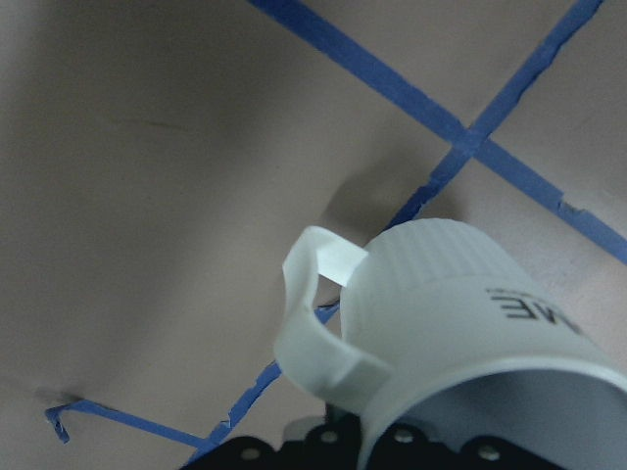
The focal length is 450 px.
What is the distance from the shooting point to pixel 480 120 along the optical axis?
0.188 m

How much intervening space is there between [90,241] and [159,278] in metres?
0.035

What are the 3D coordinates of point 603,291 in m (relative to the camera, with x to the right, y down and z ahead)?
(0.152, 0.029, 0.240)

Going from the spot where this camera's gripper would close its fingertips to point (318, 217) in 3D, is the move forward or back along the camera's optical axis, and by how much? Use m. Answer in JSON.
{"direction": "forward", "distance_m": 0.047}

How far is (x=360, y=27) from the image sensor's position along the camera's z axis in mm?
166

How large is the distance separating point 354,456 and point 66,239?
0.164m

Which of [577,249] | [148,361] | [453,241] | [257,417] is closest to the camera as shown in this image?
[453,241]

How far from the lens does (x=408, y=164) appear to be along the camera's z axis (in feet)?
0.642

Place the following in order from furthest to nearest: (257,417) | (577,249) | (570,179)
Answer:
(257,417), (577,249), (570,179)

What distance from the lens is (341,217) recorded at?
208 mm

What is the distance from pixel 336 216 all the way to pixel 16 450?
0.827 feet

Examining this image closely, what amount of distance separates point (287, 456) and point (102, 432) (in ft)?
0.706

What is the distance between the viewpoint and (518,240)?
22.0cm

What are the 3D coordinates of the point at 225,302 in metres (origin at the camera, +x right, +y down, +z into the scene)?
(-0.045, 0.033, 0.229)

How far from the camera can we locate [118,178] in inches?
7.54

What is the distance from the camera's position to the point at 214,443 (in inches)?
11.25

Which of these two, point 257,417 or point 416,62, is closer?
point 416,62

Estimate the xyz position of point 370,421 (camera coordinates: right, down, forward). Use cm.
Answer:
(1.4, 4.8, 11.8)

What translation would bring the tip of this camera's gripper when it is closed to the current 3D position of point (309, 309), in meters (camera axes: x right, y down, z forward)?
(-0.014, -0.037, -0.033)

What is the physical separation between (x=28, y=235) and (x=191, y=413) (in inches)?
5.40

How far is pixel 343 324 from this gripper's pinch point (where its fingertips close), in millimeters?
28

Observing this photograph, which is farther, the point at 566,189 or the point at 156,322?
the point at 156,322

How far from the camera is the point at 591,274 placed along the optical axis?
0.766 ft

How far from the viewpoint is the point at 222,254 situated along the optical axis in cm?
21.4

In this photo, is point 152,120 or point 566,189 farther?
point 566,189

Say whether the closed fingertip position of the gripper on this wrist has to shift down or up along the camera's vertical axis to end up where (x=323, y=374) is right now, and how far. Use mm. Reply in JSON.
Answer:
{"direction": "up", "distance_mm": 20}

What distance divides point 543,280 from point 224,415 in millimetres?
196
